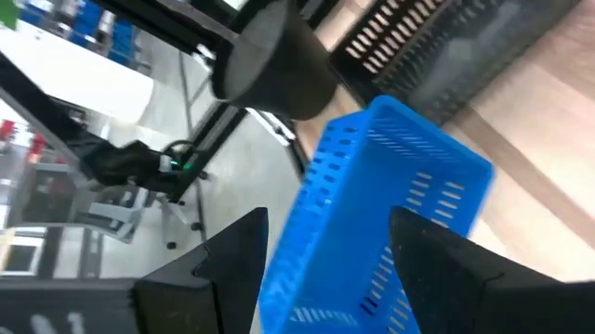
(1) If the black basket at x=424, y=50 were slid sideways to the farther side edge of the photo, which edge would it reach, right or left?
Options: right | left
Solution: left
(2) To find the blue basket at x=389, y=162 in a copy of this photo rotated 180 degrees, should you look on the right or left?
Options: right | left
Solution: left
